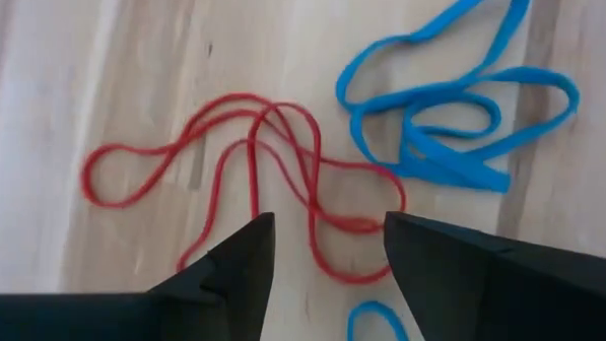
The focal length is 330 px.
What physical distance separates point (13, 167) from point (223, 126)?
0.329 feet

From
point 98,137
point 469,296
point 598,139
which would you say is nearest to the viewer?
point 469,296

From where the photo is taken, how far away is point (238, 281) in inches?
2.54

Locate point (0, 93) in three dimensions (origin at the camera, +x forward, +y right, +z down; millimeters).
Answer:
(147, -139, -35)

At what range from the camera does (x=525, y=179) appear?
0.121 m

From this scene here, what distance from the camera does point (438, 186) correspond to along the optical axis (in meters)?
0.124

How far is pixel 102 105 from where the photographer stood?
141 mm

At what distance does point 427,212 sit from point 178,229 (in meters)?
0.100

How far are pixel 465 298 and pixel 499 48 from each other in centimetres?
10.2

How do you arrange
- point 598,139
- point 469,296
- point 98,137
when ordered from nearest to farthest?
point 469,296
point 598,139
point 98,137

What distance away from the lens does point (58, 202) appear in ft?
0.466

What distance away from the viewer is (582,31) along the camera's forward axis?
12.1 cm

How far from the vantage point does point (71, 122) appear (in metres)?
0.143

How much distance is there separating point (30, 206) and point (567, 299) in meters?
0.186

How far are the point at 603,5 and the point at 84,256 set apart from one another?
22.6cm

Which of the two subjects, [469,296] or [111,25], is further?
[111,25]

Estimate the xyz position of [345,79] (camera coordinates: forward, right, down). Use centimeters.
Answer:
(12.6, 1.6, -3.5)

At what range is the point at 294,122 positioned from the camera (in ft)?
0.431

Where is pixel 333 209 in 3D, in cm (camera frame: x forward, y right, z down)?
(12.9, 1.2, 1.5)

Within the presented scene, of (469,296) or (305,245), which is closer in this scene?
(469,296)

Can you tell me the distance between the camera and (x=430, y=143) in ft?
0.384

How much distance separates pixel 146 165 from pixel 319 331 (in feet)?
0.320

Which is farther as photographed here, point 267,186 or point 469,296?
point 267,186
